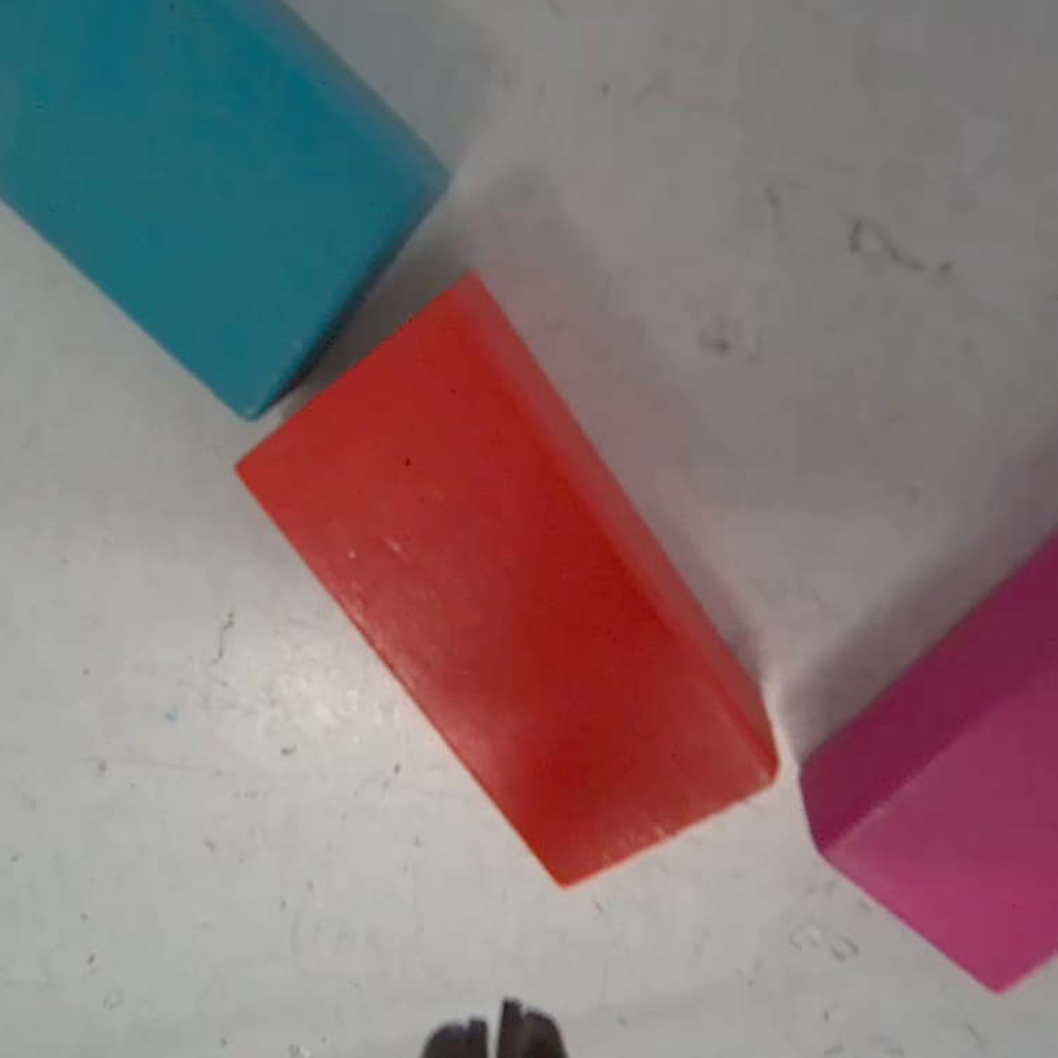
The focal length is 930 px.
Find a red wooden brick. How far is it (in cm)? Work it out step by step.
Location: (436, 484)
Edges: (353, 369), (691, 824)
Size in pixels = sqrt((691 - 353)^2 + (824 - 369)^2) = 567 px
True size: about 5.7 cm
Distance from the camera = focal length * true size / size in pixels = 930 * 5.7 / 567 = 9.3 cm
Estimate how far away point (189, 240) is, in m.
0.089
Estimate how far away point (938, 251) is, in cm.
9.3
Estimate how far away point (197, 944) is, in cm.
14.2
